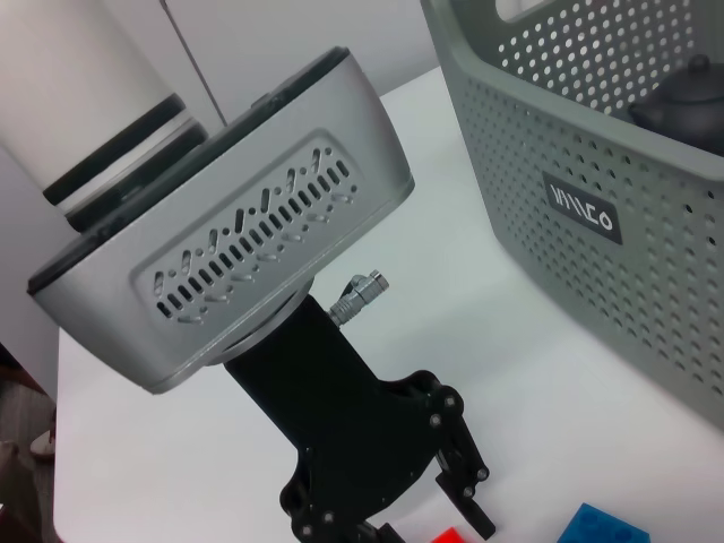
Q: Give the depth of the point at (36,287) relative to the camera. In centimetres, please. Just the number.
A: 18.7
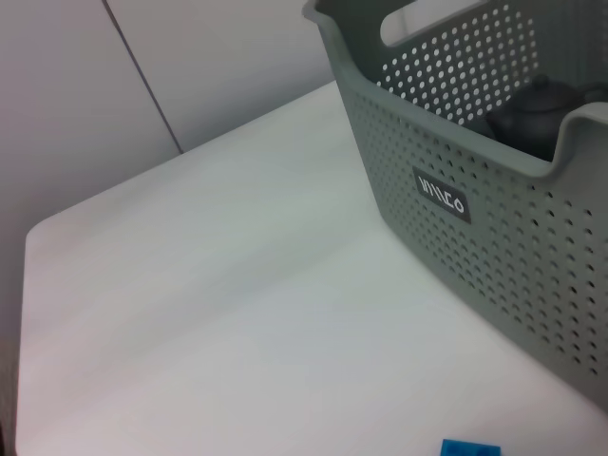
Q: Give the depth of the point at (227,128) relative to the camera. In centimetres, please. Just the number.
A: 84.0
